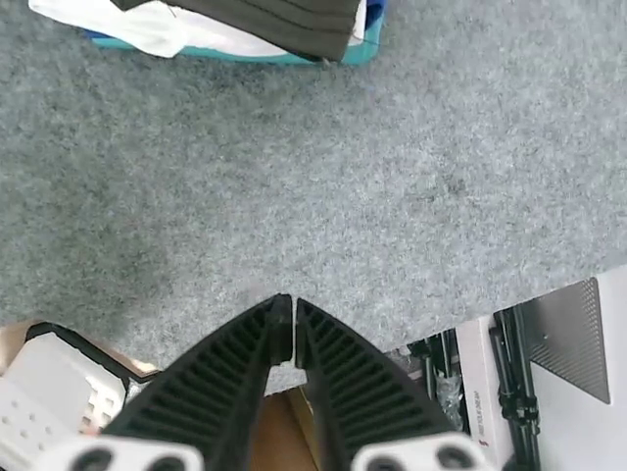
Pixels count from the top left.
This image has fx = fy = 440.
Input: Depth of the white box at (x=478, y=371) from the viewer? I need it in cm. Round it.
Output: Approximately 115 cm
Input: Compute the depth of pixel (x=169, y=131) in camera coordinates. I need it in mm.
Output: Approximately 240 mm
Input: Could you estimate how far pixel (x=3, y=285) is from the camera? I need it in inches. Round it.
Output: Approximately 9 in
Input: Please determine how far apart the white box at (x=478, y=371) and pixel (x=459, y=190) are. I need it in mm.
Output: Approximately 980 mm
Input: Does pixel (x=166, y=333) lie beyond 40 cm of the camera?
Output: No
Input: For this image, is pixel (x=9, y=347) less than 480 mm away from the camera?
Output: Yes
